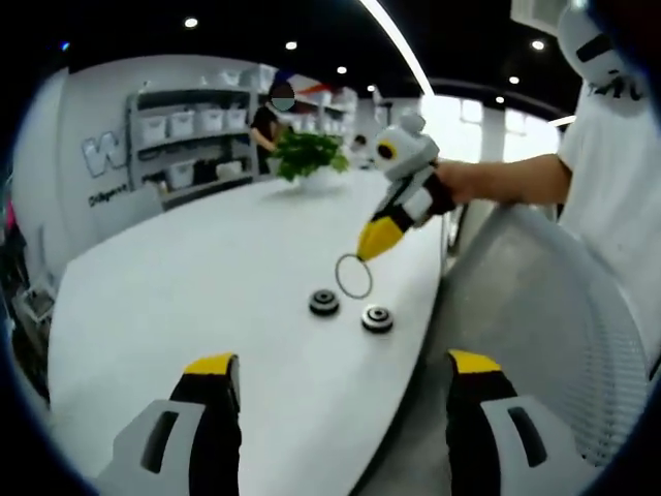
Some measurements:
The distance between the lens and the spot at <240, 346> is 0.24 m.
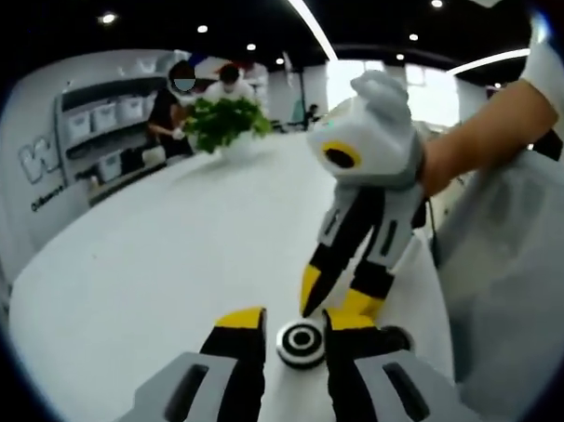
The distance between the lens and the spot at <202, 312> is 0.18 m.
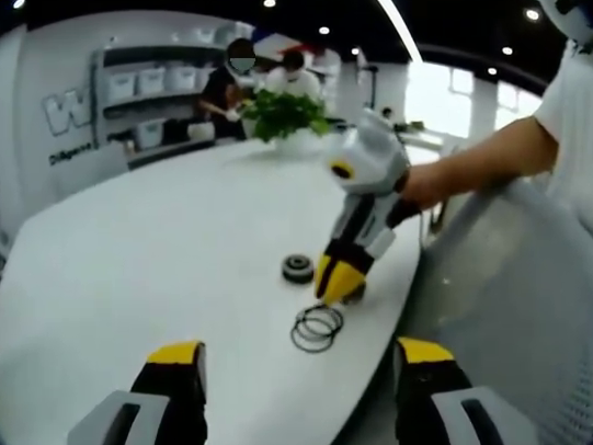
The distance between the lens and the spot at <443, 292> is 0.26 m.
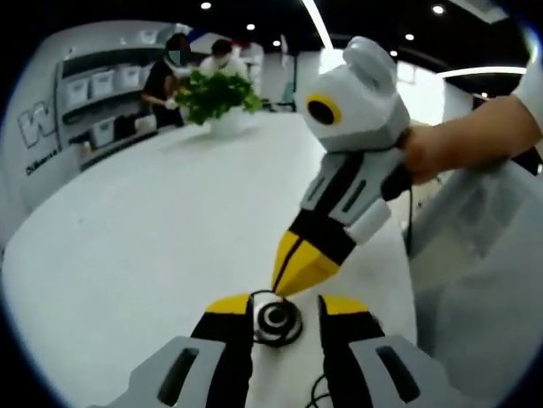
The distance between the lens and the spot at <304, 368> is 0.11 m.
